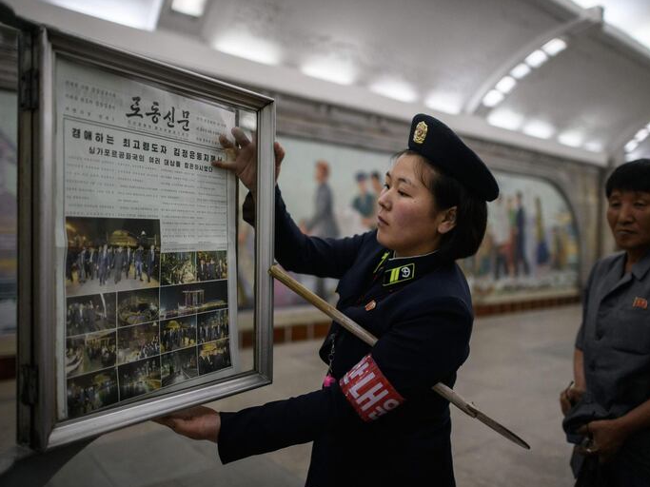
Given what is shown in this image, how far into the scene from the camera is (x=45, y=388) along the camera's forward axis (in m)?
0.81

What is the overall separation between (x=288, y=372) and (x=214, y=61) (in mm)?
3299

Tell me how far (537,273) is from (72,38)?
1000 cm

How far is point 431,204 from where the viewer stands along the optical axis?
120cm

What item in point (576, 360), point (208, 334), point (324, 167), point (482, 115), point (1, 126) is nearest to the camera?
point (208, 334)

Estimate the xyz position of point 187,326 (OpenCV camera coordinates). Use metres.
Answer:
(-0.30, 0.18, 1.06)

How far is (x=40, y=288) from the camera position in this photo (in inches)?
31.2

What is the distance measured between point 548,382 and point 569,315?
509 centimetres

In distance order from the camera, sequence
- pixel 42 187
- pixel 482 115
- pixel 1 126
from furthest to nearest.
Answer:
pixel 482 115, pixel 1 126, pixel 42 187

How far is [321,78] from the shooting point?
5.98 m

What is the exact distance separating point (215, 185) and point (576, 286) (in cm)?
1116

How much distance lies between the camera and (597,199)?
10.8 meters

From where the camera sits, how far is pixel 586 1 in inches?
252

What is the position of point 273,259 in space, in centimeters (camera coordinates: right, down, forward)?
(-13, 4, 121)

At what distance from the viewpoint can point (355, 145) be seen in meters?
6.51

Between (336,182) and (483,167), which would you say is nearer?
(483,167)

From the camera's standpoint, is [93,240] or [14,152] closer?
[93,240]

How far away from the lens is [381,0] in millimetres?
5372

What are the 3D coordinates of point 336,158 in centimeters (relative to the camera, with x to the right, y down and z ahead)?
(15, -115, 643)

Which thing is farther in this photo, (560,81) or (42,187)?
(560,81)

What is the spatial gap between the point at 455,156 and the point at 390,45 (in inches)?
212

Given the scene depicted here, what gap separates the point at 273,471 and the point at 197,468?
1.50ft

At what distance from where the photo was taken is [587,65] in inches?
305
